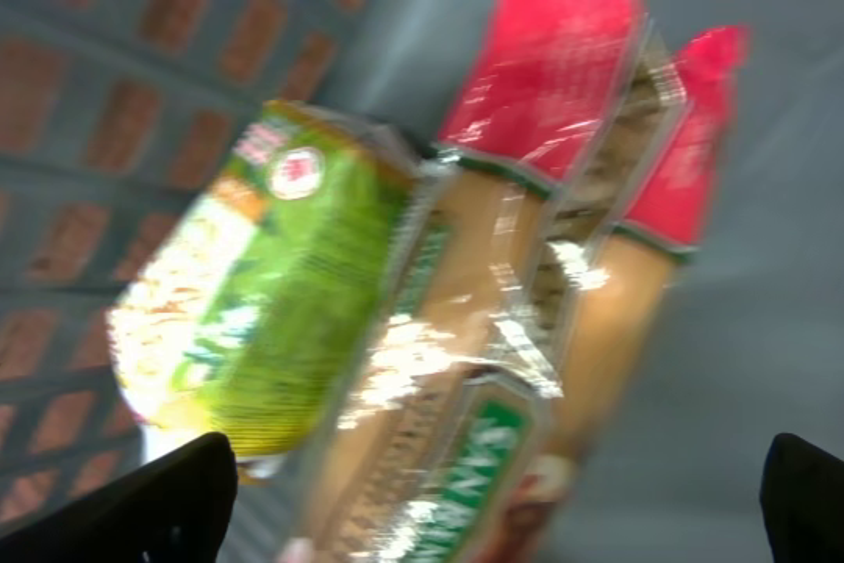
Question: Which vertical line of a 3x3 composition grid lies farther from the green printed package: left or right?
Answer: right

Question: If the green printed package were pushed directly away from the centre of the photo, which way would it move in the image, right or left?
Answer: left

